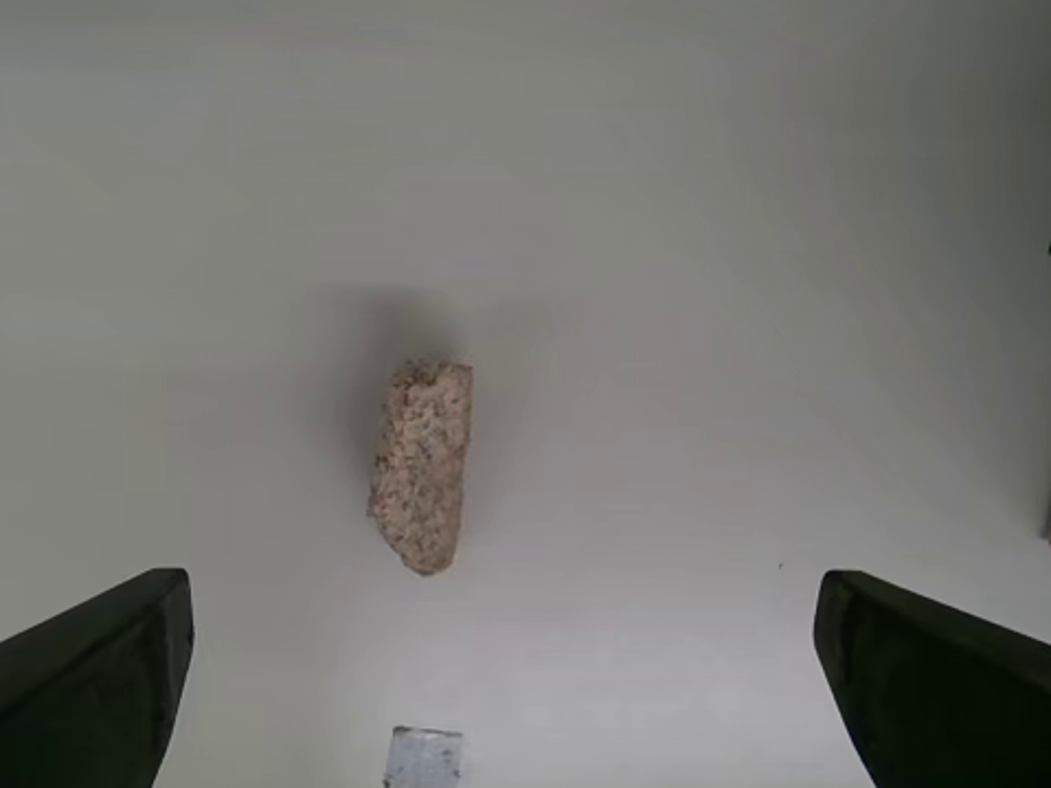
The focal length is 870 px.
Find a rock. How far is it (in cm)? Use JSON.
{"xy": [415, 488], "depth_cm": 24.4}
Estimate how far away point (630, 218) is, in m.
0.26
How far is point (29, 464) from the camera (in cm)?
26.6
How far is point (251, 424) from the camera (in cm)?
26.8
